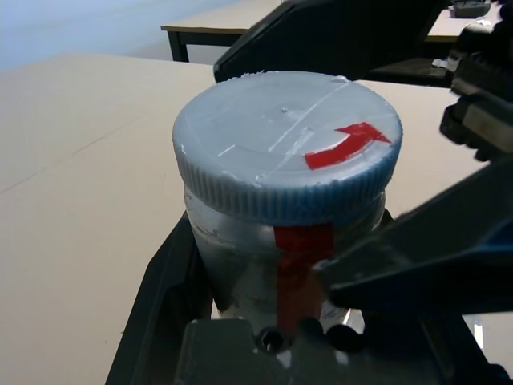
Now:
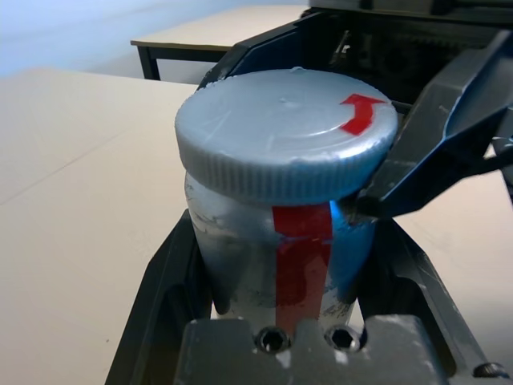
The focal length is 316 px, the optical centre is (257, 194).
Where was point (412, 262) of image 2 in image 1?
on the gripper
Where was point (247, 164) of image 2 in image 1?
moved
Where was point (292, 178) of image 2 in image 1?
moved
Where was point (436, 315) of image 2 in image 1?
on the gripper
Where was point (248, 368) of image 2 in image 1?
on the gripper
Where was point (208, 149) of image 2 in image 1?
moved
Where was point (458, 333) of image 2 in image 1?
on the gripper
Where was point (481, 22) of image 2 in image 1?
out of view
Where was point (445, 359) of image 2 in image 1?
on the gripper
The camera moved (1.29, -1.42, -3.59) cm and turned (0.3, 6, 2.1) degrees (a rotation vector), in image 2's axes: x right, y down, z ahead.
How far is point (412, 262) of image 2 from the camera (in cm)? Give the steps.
Same point in image 1: it moves with the camera, so can't triangulate
Depth by eye ~ 8.3 cm
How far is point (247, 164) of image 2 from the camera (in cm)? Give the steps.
Same point in image 1: it moved, so can't triangulate
Depth by eye ~ 6.7 cm
